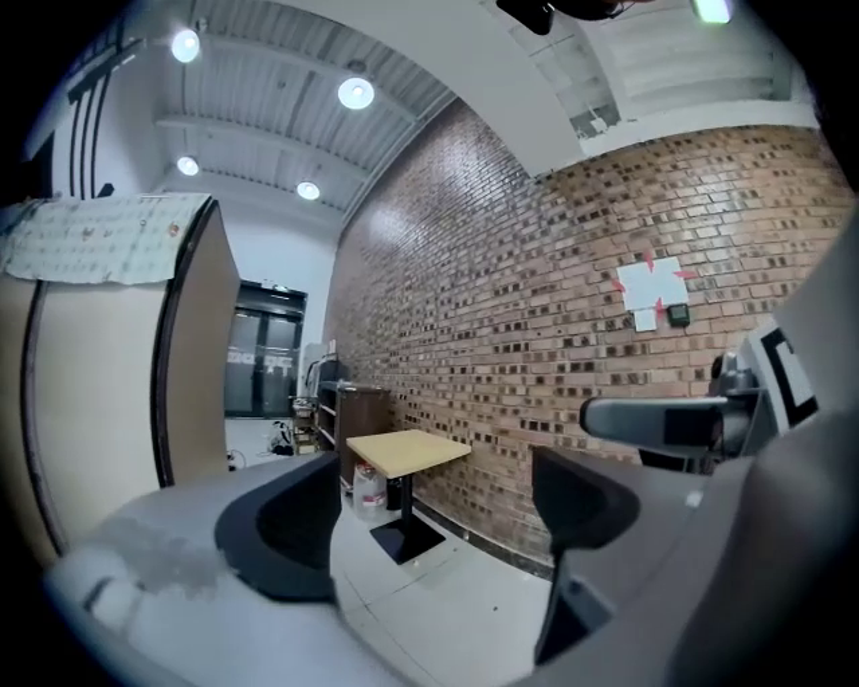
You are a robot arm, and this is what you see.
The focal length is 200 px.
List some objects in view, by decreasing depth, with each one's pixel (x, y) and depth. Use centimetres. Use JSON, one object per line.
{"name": "round ceiling lamp", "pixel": [306, 189], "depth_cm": 333.2}
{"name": "dark brown cabinet", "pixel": [345, 411], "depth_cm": 163.0}
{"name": "black trash bin", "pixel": [393, 486], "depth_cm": 158.9}

